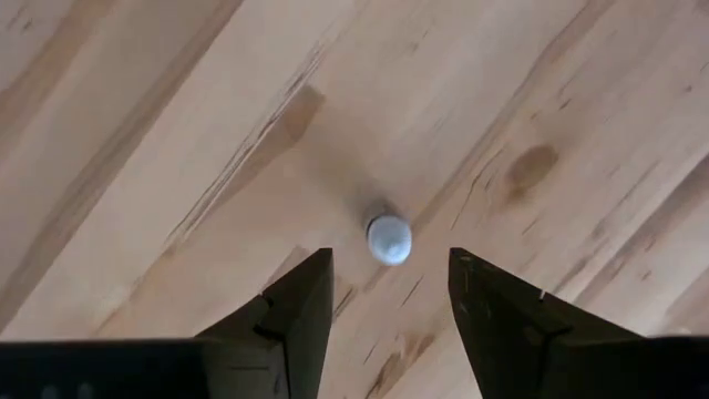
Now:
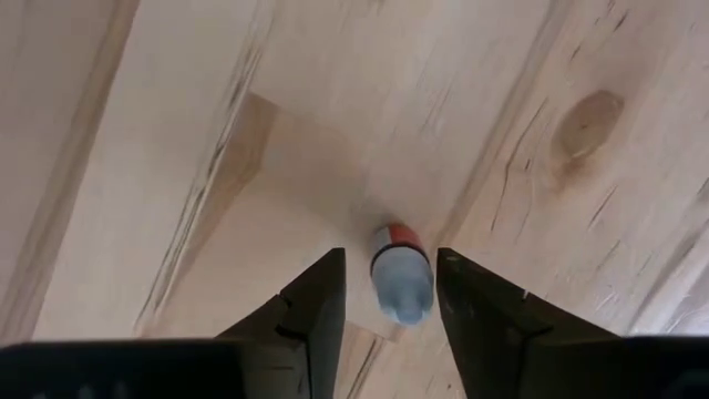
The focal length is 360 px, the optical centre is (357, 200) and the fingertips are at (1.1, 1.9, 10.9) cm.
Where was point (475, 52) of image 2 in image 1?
[470, 97]
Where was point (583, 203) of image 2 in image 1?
[518, 220]
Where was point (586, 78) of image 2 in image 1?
[537, 134]
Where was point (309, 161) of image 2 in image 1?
[336, 145]
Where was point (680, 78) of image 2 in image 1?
[595, 151]
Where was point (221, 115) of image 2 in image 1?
[279, 97]
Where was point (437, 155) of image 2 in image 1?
[428, 162]
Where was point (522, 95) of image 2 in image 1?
[494, 135]
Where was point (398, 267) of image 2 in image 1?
[389, 228]
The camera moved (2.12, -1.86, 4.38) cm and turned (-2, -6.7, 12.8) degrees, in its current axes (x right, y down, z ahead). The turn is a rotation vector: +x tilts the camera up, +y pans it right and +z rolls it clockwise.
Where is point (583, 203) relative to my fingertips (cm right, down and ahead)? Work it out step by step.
Same point in image 1: (518, 220)
Lens distortion: small
Corrected for the turn = (518, 220) rotated by (2, 6.7, -12.8) degrees = (570, 165)
Shift in y = 165 - 203 = -38 px
Pixels from centre = 165 - 200 = -35 px
Depth = (focal length · move down - pixels from centre · move ahead) / shift = (360 · (-1.86) - (-35) · 4.38) / (-38) = (-669.6 - (-153.3)) / (-38) = -516.3 / (-38) = 13.6 cm
Right of the camera = (x - centre x) · depth / focal length = (583 - 357) · 13.6 / 360 = 8.5 cm
Down from the camera = (y - centre y) · depth / focal length = (203 - 200) · 13.6 / 360 = 0.1 cm
Offset = (right, down, depth) - fingertips = (8.5, 0.1, 13.6) - (1.1, 1.9, 10.9) = (7.4, -1.8, 2.7) cm
Between the fingers? no
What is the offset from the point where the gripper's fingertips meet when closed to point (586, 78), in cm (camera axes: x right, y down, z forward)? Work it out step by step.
Same point in image 1: (537, 134)
Lens distortion: small
Corrected for the turn = (537, 134) rotated by (2, 6.7, -12.8) degrees = (572, 70)
Shift in x = 572 - 586 = -14 px
Pixels from centre = 572 - 357 = 215 px
Depth = (focal length · move right - pixels from centre · move ahead) / shift = (360 · 2.12 - 215 · 4.38) / (-14) = (763.2 - 941.7) / (-14) = -178.5 / (-14) = 12.8 cm
Right of the camera ≈ 8.3 cm
Down from the camera ≈ -4.4 cm
Offset = (right, down, depth) - fingertips = (8.3, -4.4, 12.8) - (1.1, 1.9, 10.9) = (7.2, -6.3, 1.9) cm
Between the fingers? no
